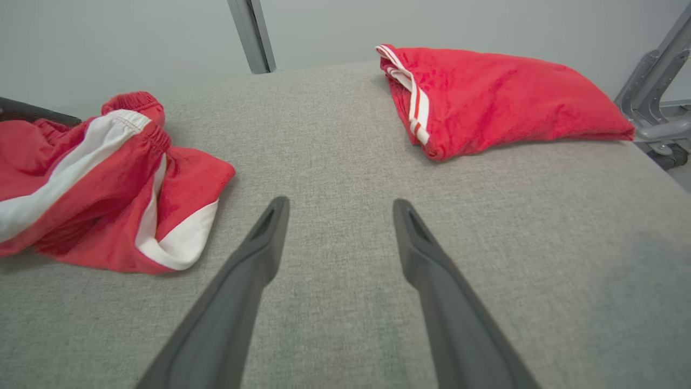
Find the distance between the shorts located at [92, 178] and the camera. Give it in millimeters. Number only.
151
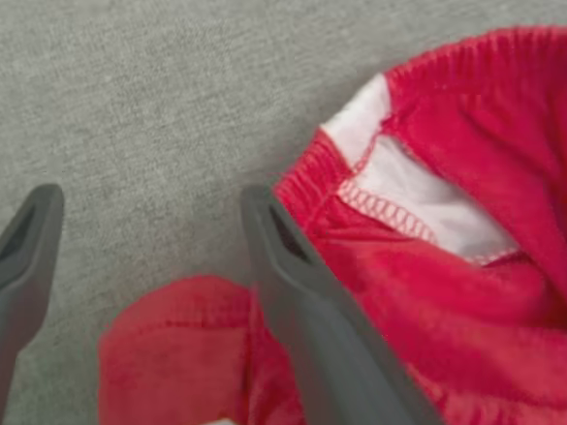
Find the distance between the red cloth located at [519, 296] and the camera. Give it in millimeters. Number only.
128
